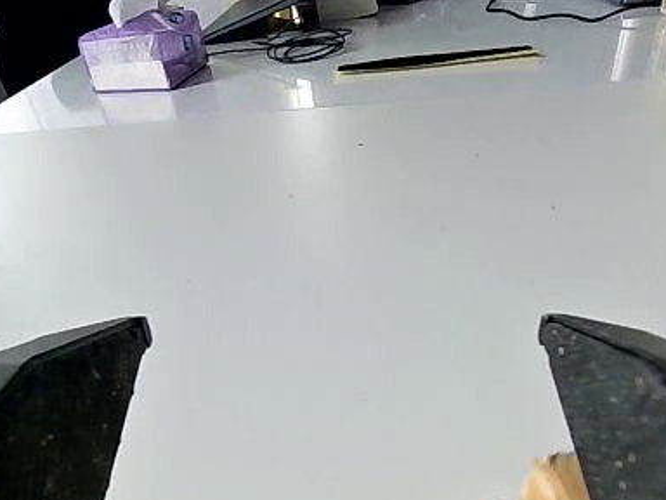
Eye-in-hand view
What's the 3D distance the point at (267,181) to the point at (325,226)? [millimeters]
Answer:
About 90 millimeters
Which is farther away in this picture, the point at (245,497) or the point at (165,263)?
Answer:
The point at (165,263)
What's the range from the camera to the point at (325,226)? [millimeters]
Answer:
About 344 millimeters
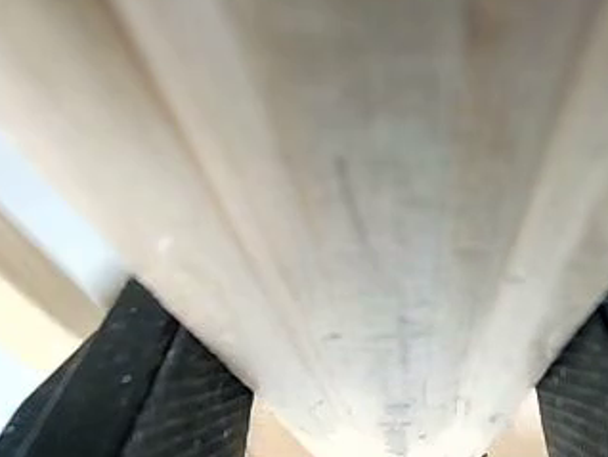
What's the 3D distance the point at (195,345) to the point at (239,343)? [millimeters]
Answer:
About 5 millimeters
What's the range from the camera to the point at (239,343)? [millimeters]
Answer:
About 68 millimeters
